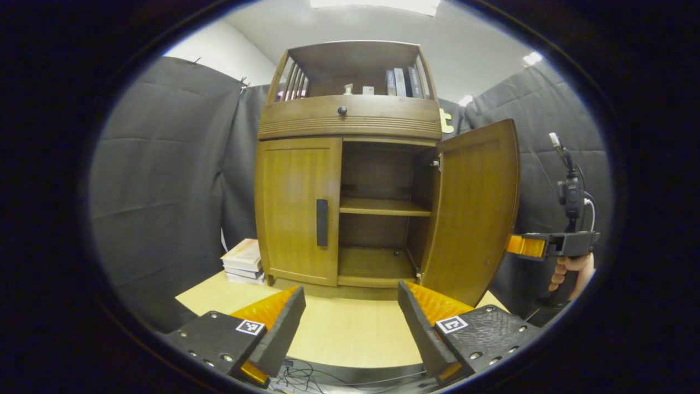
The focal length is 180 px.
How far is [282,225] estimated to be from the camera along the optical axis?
53.6cm

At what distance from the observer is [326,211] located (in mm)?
484

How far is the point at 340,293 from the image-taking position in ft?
1.935

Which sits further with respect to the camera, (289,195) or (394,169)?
(394,169)

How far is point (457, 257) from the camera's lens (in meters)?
0.306

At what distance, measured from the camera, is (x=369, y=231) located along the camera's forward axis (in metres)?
0.926

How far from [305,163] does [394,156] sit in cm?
51.6

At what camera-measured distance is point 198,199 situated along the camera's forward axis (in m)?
0.778

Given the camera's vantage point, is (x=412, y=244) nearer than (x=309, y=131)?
No

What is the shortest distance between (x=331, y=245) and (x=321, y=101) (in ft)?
1.718

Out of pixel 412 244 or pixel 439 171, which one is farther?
pixel 412 244

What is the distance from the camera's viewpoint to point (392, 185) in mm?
873

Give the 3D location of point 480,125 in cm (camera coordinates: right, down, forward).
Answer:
(107.5, -67.1, 103.5)

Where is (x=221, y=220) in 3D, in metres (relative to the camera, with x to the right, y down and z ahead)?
(-0.915, 0.188, 0.994)

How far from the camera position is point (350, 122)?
477 millimetres

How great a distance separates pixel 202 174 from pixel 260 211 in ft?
2.338

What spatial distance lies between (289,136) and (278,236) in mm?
373
